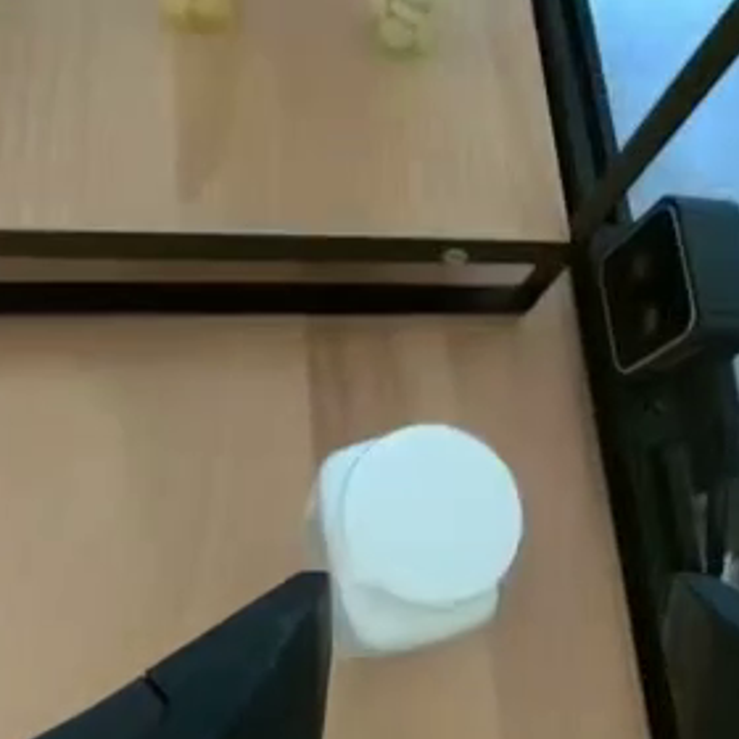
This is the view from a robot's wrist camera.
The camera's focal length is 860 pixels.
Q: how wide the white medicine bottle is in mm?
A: 44 mm
